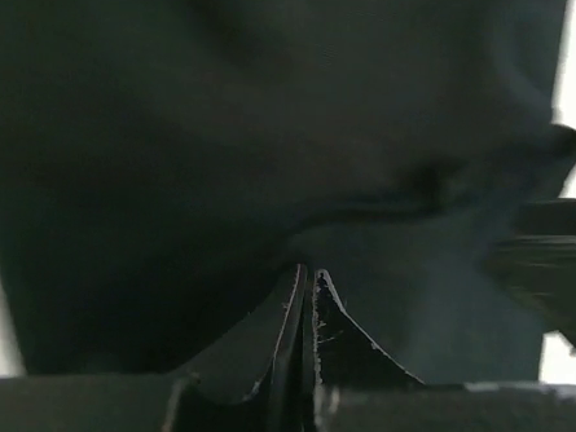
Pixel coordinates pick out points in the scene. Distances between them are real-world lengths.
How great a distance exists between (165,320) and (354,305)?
0.221 ft

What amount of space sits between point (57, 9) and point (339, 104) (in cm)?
7.4

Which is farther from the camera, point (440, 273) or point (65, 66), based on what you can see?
point (440, 273)

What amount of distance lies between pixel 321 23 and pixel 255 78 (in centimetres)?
2.5

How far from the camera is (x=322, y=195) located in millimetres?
150

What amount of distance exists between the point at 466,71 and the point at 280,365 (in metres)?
0.133

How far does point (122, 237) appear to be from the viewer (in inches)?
4.84

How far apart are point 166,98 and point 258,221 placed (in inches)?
1.66

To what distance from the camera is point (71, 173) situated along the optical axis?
11.2 centimetres

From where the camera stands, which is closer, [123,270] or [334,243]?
[123,270]

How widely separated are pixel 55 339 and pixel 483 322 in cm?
18.9

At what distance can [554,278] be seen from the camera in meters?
0.148

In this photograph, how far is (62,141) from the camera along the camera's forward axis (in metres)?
0.109

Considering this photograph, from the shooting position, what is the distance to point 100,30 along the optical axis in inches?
4.15

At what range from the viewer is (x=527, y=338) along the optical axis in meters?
0.272

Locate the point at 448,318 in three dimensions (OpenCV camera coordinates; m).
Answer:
(0.070, 0.045, 0.216)

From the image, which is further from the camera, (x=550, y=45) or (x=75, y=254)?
(x=550, y=45)

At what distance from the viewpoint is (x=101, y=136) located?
0.112 meters

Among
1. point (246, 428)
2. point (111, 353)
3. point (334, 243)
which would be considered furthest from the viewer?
point (334, 243)

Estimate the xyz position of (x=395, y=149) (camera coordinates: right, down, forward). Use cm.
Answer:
(3.5, -2.2, 16.1)

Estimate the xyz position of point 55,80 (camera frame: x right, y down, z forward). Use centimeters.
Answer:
(-4.7, -2.7, 10.4)

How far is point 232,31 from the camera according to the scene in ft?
0.396

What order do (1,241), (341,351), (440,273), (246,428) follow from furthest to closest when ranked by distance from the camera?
(440,273), (1,241), (341,351), (246,428)
